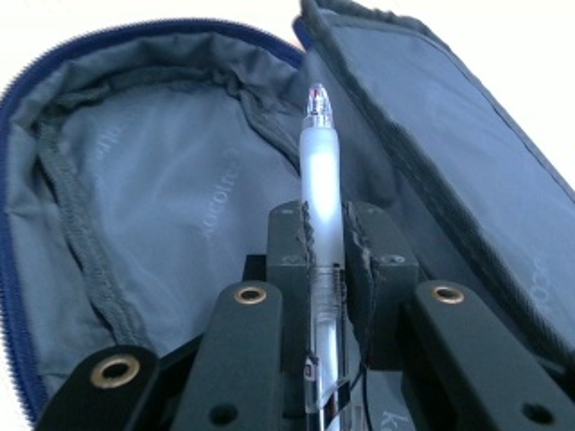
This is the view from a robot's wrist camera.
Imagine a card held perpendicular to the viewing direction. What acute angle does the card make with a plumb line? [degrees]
~62°
